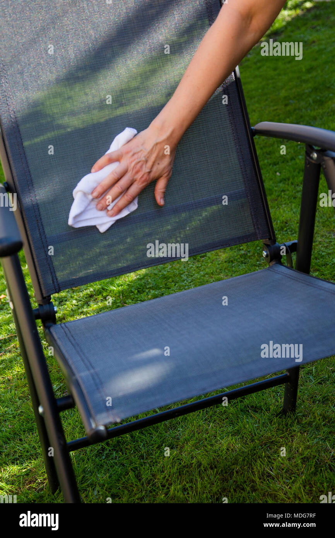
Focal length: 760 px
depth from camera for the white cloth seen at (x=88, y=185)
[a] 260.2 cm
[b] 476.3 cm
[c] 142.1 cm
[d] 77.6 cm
c
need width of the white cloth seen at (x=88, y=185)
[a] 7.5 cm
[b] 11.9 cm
b
